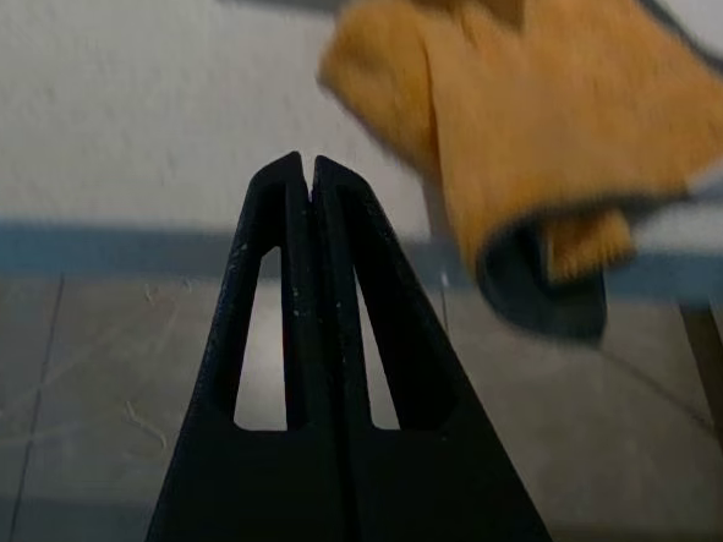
Distance of the orange cloth at x=557, y=105 from the lens? Give it in meters.
Answer: 0.323 m.
Need the closer of the spot at pixel x=711, y=144 and the spot at pixel x=508, y=390 to the camera.
Answer: The spot at pixel x=711, y=144.
